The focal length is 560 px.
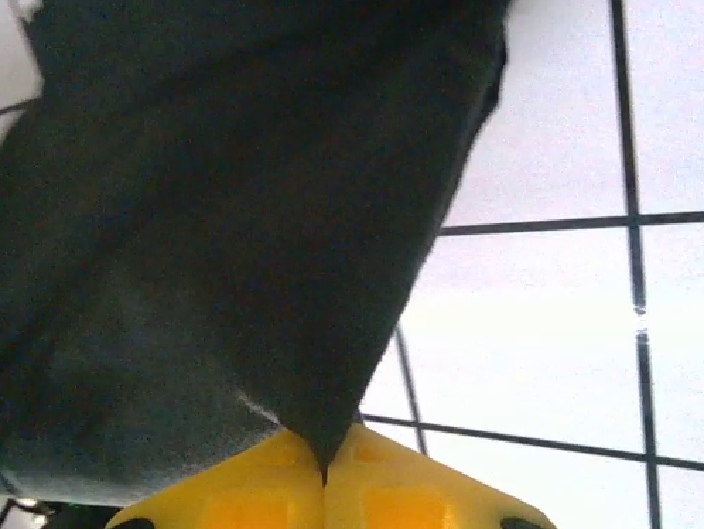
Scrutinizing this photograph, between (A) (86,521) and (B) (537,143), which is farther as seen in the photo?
(A) (86,521)

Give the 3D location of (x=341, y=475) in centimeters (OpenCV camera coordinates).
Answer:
(-0.1, 2.7, 7.3)

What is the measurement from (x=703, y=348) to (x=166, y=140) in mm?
215

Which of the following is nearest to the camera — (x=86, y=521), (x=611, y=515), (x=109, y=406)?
(x=109, y=406)

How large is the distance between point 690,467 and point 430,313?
0.114m

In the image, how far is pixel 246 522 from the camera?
7.1cm

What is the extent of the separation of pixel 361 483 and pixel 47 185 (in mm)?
214

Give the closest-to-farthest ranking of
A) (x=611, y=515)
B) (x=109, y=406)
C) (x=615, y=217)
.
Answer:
(x=109, y=406)
(x=615, y=217)
(x=611, y=515)

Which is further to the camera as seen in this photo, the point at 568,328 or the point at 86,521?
the point at 86,521

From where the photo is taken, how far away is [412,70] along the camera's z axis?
0.582 feet

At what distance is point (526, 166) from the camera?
20.8 centimetres

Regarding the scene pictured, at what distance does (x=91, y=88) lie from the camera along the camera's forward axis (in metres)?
0.249

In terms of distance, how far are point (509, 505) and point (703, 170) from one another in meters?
0.160

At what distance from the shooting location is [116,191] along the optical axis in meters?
0.216

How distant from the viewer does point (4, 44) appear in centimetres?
31.7

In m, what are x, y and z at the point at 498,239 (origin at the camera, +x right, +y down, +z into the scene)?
(0.057, -0.010, 0.224)

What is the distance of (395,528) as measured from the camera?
0.073m

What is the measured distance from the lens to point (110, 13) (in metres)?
0.239

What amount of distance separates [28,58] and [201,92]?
0.168 meters

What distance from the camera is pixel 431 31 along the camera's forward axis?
0.180 metres

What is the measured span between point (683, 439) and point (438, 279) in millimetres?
109

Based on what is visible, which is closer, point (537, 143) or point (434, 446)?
point (537, 143)

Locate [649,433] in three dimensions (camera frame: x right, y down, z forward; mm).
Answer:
(116, 66, 227)
